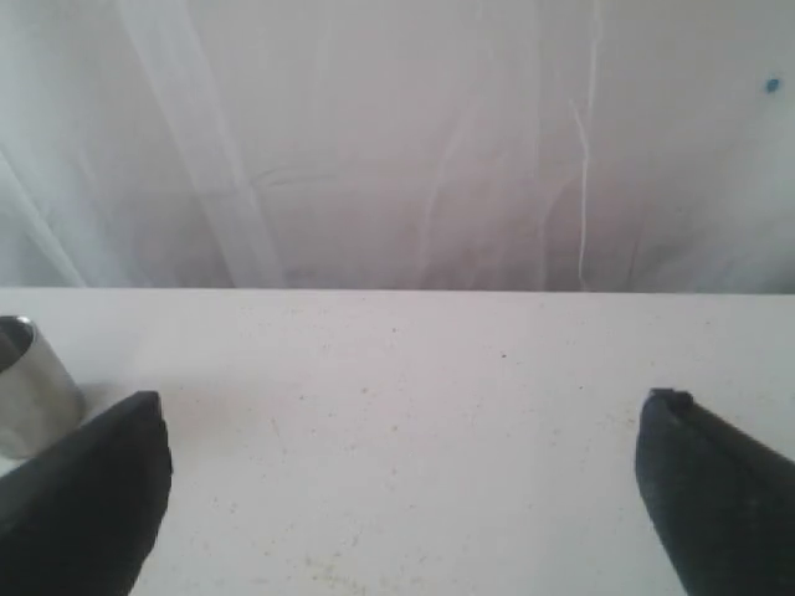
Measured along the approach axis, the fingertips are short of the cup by 274 mm.
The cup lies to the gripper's left.
